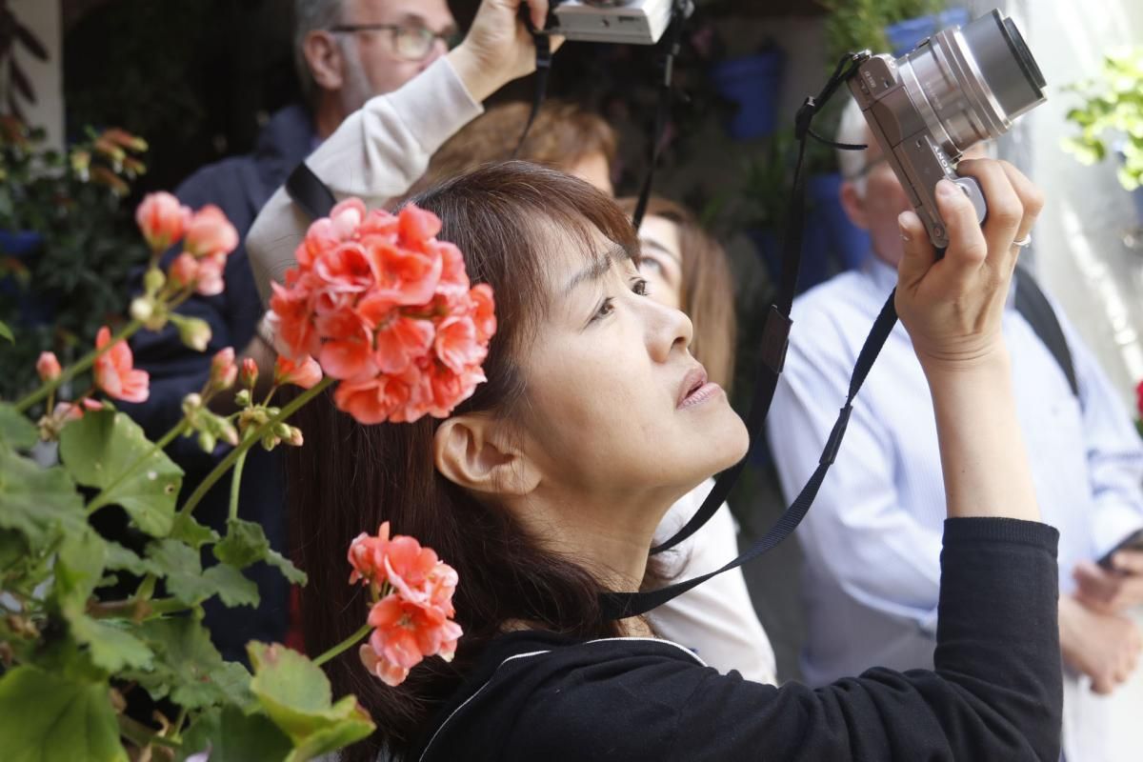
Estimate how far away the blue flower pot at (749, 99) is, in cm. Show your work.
Edges: (751, 53), (750, 139)
Actual size ~ 8.9 cm
Apparent size = sqrt((751 - 750)**2 + (139 - 53)**2) = 86 px
Focal length ~ 3990 px
Distance = focal length * actual size / apparent size = 3990 * 8.9 / 86 = 412.9 cm
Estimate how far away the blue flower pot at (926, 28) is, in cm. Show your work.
Edges: (889, 44), (967, 12)
Actual size ~ 6.5 cm
Apparent size = sqrt((967 - 889)**2 + (44 - 12)**2) = 84 px
Distance = focal length * actual size / apparent size = 3990 * 6.5 / 84 = 308.8 cm
